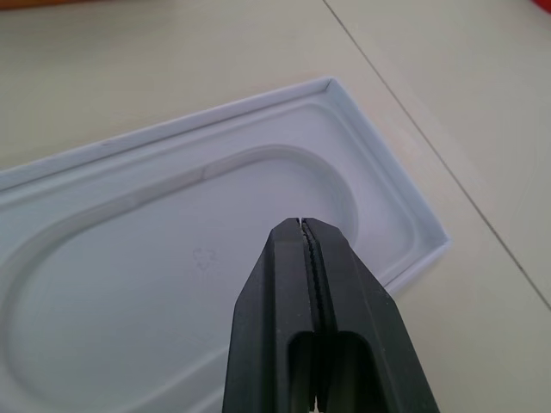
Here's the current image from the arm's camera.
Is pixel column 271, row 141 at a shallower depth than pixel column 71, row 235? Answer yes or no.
no
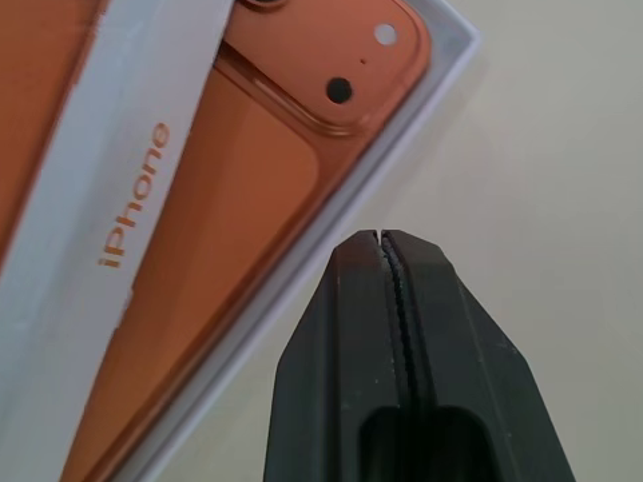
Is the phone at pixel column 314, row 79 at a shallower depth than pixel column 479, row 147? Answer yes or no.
yes
